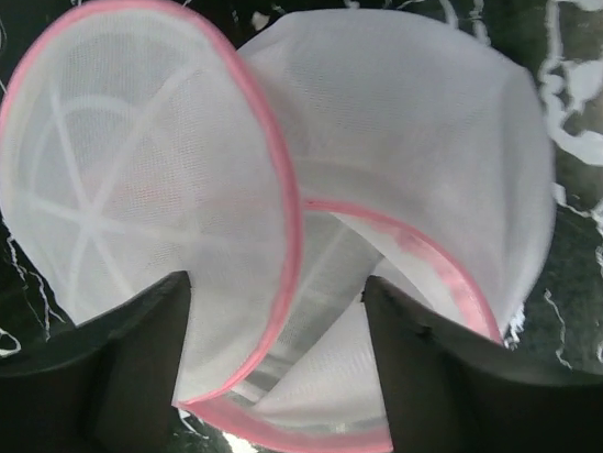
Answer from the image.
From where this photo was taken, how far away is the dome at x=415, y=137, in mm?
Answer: 152
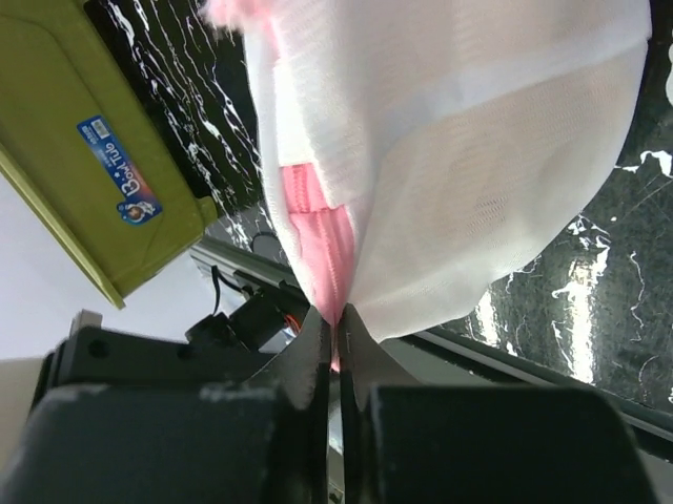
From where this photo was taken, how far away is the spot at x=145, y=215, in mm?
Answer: 476
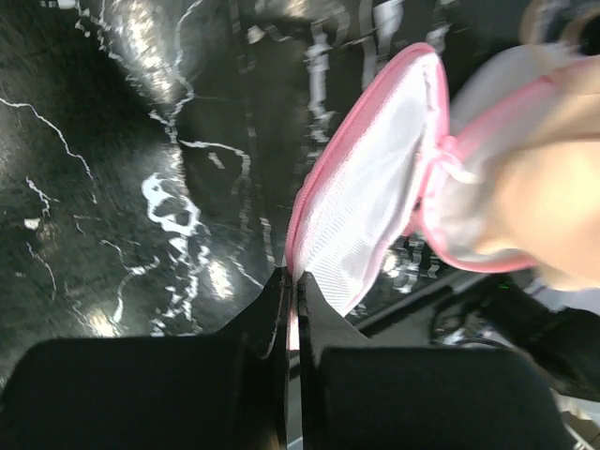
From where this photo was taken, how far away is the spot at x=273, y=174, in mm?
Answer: 219
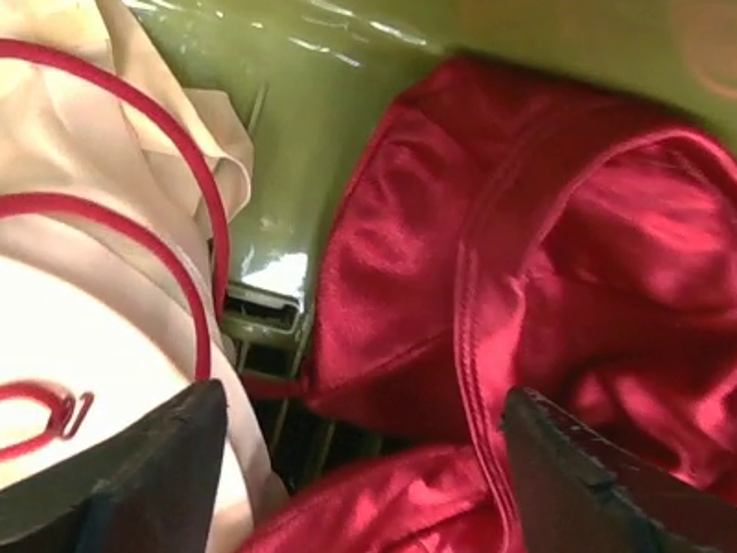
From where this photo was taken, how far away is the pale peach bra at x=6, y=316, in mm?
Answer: 156
